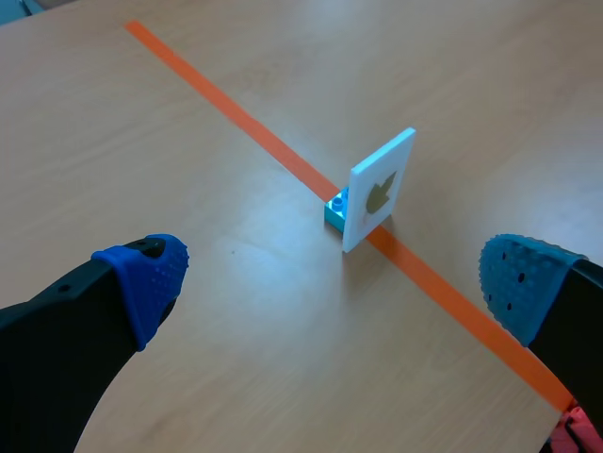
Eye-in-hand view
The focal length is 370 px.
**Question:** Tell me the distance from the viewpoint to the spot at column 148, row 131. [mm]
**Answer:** about 347mm

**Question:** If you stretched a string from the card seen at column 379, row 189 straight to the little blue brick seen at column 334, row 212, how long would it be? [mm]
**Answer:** about 46mm

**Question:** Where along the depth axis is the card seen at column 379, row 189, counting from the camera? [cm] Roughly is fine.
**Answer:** about 26cm

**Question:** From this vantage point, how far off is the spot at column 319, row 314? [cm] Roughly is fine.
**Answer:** about 27cm

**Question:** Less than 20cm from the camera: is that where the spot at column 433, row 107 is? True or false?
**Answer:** false

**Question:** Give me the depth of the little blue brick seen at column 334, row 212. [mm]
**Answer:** about 292mm

